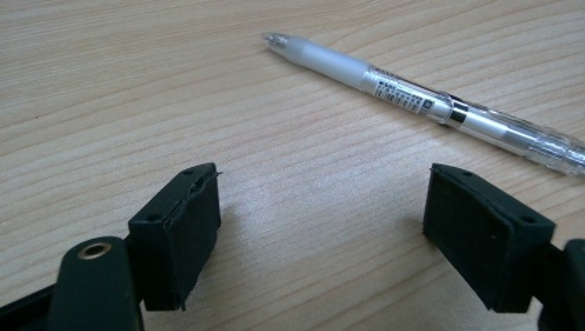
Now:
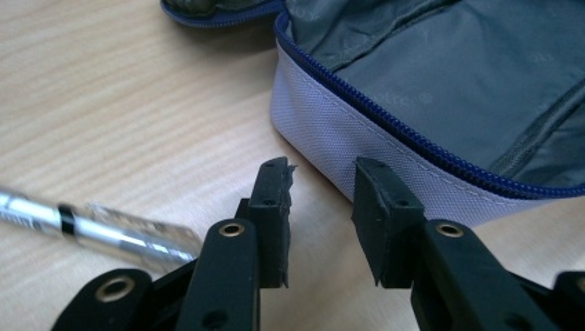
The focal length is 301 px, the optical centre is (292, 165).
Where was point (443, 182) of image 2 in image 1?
out of view
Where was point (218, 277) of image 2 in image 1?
on the gripper
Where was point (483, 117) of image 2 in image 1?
out of view
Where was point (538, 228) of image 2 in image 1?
out of view
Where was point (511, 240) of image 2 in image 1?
out of view
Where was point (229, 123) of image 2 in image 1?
[546, 58]
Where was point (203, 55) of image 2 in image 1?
out of view
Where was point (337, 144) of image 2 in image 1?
out of view
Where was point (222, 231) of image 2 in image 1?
on the gripper
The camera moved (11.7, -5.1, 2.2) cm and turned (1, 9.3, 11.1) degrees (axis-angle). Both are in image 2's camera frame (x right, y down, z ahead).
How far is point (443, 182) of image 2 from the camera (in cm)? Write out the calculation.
Same point in image 1: out of view, so can't triangulate
Depth ≈ 8.4 cm
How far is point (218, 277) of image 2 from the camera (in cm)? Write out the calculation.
Same point in image 1: it moves with the camera, so can't triangulate
Depth ≈ 5.7 cm
